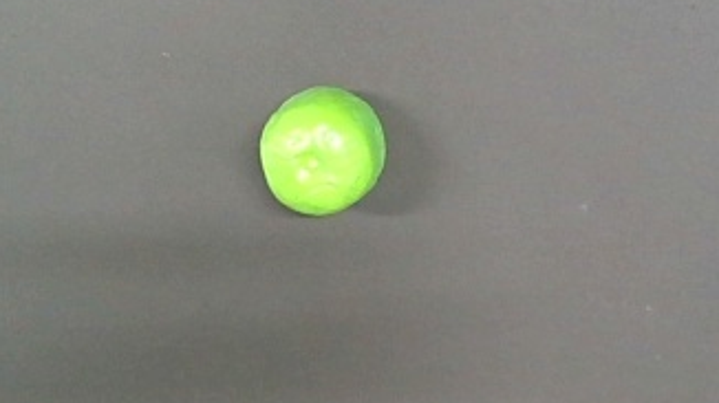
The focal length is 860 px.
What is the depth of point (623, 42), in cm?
54.6
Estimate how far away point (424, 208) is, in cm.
57.6
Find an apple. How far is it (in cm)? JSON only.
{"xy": [320, 150], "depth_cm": 49.5}
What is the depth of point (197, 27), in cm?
54.7
